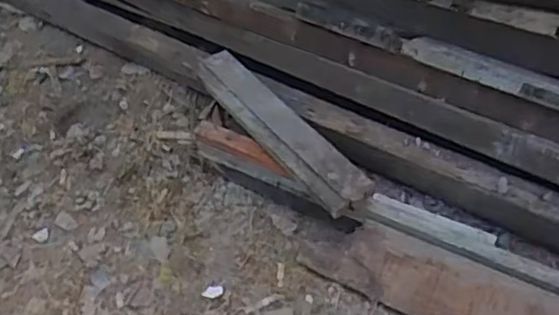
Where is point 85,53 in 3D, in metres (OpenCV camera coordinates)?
(-0.692, -0.371, 2.241)

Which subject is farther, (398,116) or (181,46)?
(181,46)

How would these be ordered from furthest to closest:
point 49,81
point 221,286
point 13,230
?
point 49,81 > point 13,230 > point 221,286

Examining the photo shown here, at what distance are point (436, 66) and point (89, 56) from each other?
1.27 m

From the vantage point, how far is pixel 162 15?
6.885 feet

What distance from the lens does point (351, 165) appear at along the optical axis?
1571 mm

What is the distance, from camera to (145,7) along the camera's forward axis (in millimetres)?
2154

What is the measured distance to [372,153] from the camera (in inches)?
65.16

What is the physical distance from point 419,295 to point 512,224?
0.902ft

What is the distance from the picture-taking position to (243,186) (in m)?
1.75

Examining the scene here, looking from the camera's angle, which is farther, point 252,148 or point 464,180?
point 252,148

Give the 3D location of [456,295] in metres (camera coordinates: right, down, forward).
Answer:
(0.397, 0.309, 1.427)

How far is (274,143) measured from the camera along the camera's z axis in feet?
5.38

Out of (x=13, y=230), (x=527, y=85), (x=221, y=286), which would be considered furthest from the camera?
(x=13, y=230)

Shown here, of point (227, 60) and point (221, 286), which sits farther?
point (227, 60)

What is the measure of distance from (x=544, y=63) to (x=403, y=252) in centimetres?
53.4

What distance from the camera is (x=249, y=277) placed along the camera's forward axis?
1612mm

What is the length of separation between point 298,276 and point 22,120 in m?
1.14

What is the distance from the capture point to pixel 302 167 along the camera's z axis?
5.109 feet

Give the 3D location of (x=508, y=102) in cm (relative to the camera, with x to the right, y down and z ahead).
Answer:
(53.0, -12.8, 145.0)

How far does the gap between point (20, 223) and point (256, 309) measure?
774 millimetres

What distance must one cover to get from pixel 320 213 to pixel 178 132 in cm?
56.9

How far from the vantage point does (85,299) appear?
163.7cm
